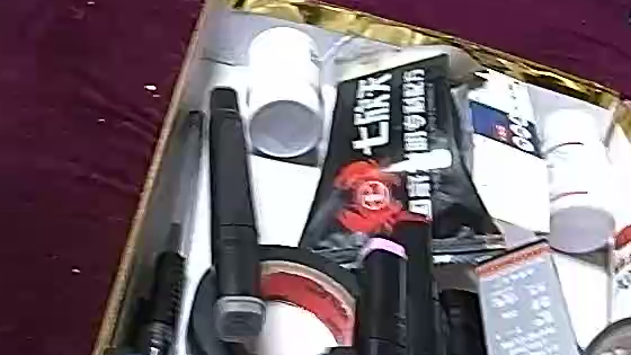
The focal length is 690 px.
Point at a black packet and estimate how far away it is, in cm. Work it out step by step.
Position in the image: (394, 113)
Opposite edges: (315, 198), (466, 152)
Size in pixels = √((466 - 315)² + (198 - 152)²) = 158 px
Actual size ≈ 5.7 cm
Depth = focal length · actual size / size in pixels = 690 · 5.7 / 158 = 24.9 cm
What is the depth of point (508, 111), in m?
0.288
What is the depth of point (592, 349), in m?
0.201
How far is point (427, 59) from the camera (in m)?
0.270
